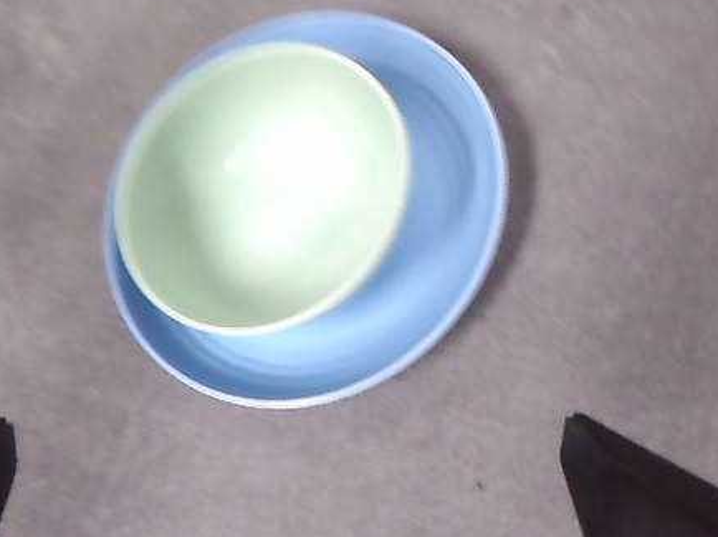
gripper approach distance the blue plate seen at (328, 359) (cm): 20
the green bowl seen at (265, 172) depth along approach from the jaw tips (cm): 27
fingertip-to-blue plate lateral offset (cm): 2 right
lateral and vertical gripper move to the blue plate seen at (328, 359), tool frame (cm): 2 right / 10 down
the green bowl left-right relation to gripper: left
